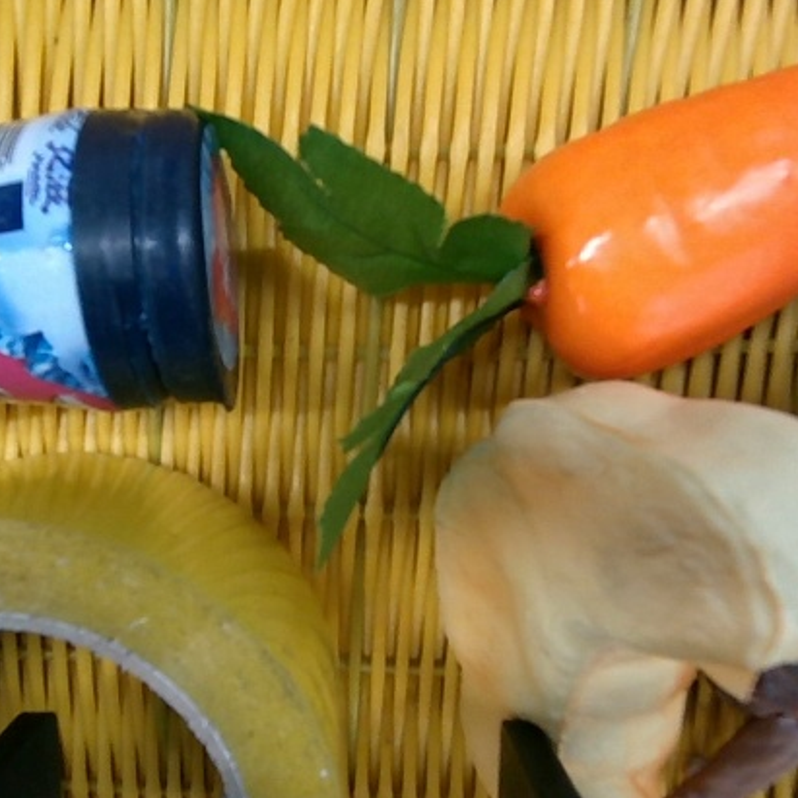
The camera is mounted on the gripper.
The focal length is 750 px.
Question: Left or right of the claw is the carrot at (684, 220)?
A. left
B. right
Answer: B

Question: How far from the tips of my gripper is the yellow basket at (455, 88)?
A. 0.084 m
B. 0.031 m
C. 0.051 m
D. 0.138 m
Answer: D

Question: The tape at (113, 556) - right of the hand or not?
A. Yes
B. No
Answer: B

